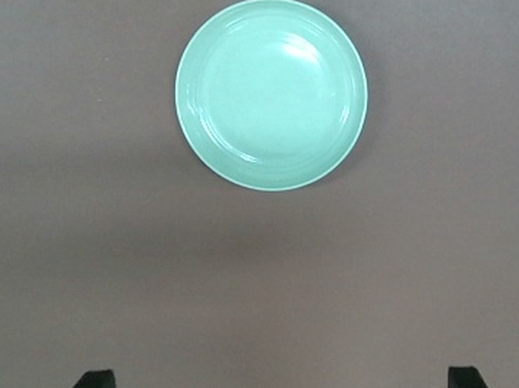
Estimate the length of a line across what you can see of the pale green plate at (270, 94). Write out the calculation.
Physical size ≈ 19.8 cm
Edge pixels: (176, 94), (367, 94)
Apparent size = 367 - 176 = 191 px
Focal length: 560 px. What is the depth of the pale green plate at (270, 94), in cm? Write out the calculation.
Distance = focal length * physical size / apparent size = 560 * 19.8 / 191 = 58.1 cm
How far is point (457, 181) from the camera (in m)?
0.617
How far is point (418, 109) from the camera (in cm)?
60.2
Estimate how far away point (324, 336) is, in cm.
65.9
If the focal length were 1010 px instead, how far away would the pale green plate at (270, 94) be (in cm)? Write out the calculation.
Distance = focal length * physical size / apparent size = 1010 * 19.8 / 191 = 104.7 cm
